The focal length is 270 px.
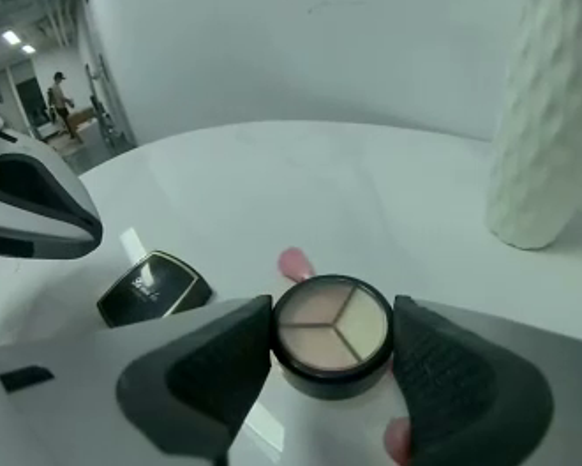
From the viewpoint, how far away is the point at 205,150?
0.404 m

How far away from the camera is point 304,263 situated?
186 millimetres

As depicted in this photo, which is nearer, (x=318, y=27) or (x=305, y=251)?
(x=305, y=251)

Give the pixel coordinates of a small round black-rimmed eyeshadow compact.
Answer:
[332,330]

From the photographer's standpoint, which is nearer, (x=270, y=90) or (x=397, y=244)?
(x=397, y=244)

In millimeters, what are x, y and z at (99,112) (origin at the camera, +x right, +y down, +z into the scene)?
(-2696, -1480, 3102)

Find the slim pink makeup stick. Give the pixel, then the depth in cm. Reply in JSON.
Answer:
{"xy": [295, 263], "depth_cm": 18.7}

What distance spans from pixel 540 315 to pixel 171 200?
34.8cm

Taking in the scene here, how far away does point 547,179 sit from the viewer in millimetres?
107

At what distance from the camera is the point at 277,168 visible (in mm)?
313

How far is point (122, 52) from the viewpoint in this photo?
146.3 centimetres

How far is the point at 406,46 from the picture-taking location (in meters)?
0.264

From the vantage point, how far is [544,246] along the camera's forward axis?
0.144 metres

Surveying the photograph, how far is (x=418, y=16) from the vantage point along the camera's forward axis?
22.7cm

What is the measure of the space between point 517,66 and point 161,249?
299 millimetres

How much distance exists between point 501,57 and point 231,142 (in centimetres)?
39.1

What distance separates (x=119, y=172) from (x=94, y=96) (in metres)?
4.026

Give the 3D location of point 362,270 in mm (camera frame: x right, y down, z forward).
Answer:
(48, 27, 181)

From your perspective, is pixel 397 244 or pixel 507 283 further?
pixel 397 244
